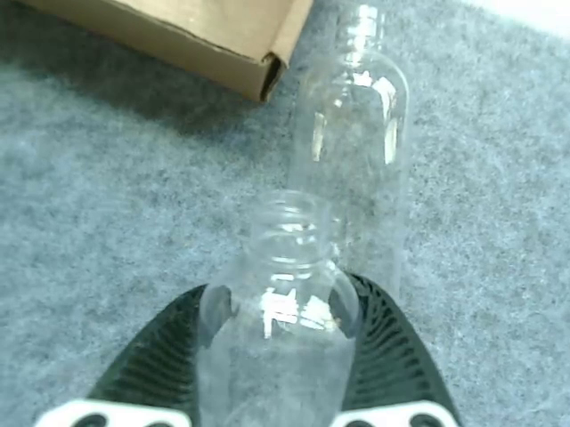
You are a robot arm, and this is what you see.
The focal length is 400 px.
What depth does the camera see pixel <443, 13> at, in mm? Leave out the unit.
163
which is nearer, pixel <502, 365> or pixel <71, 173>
pixel <71, 173>
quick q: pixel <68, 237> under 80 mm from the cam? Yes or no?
no
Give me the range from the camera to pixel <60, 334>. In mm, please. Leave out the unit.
147
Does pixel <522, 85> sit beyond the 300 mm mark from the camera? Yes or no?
no
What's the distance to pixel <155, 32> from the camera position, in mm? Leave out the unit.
117
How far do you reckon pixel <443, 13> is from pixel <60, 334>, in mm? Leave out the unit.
192
